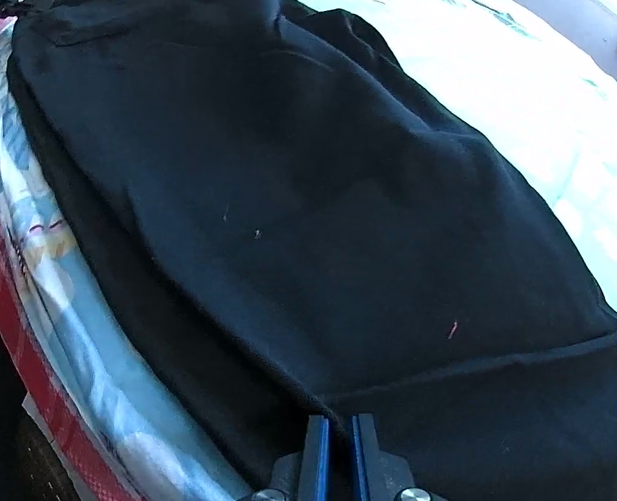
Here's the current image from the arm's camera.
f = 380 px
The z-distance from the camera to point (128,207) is 0.14 metres.
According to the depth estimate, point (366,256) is 0.15 metres from the camera.
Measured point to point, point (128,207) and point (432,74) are 0.26 metres apart.
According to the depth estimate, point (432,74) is 0.28 metres from the camera.
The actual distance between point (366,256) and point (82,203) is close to 0.13 metres.
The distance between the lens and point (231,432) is 0.10 metres.
